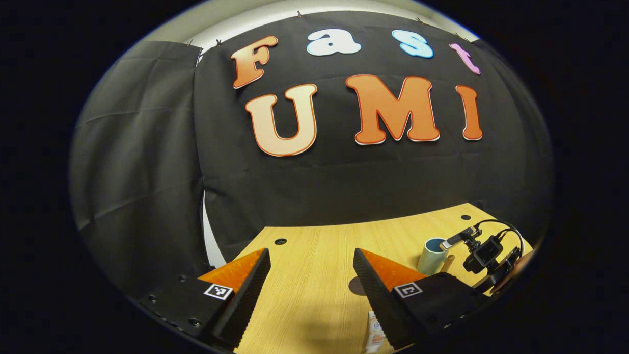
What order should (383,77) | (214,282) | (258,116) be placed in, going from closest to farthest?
1. (214,282)
2. (383,77)
3. (258,116)

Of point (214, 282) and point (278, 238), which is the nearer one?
point (214, 282)

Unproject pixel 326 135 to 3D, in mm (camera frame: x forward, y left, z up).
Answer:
(635, -50, 190)

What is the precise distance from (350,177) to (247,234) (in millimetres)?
625

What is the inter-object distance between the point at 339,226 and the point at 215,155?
0.721 m

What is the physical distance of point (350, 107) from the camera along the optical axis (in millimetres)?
584

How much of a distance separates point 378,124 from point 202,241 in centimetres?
102.1

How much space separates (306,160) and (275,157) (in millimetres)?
147

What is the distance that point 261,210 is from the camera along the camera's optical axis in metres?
0.794

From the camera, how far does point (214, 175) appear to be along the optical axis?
72.9 cm

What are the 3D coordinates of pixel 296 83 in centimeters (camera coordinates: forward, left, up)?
(60.1, 7.6, 46.3)

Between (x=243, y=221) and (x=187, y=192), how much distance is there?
339mm

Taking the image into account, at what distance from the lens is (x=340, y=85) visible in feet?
1.860

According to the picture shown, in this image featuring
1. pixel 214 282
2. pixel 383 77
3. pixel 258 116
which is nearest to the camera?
pixel 214 282

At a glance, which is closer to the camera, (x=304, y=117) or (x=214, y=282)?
(x=214, y=282)

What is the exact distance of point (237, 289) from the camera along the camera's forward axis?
68mm

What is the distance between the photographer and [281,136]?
67.5 cm

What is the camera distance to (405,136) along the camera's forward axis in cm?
56.8

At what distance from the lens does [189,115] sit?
0.626m

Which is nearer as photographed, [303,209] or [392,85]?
[392,85]

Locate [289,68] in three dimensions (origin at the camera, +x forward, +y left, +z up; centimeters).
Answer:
(58.7, 11.1, 56.4)

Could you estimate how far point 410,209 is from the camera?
0.634 meters

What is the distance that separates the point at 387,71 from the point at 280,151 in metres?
0.620
